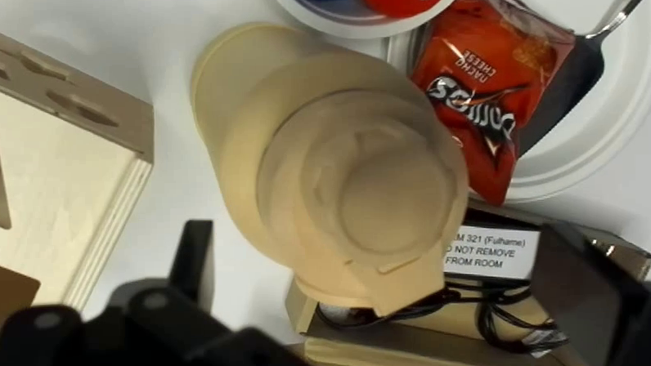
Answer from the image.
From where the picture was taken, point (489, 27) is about 38.2 cm away.
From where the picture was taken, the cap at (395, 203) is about 17.3 cm away.
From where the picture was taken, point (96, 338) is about 10.8 cm away.
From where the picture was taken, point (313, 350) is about 43.7 cm away.
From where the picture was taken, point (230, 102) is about 25.2 cm away.
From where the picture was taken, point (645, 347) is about 10.1 cm away.
